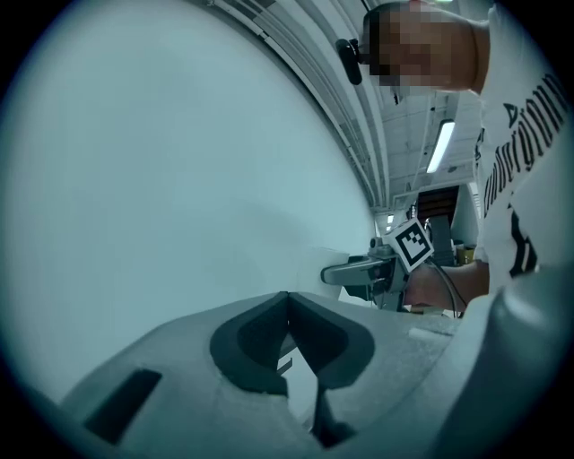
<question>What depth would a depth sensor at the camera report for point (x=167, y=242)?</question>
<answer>~0.178 meters</answer>
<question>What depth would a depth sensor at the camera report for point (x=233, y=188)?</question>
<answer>~0.294 meters</answer>
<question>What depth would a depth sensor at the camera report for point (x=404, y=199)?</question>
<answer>~3.108 meters</answer>
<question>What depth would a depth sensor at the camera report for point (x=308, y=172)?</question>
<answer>~0.624 meters</answer>
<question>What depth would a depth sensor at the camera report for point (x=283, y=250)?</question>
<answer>~0.404 meters</answer>
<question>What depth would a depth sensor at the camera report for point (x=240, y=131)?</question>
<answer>~0.324 meters</answer>
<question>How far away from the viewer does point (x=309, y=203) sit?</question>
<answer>~0.582 meters</answer>
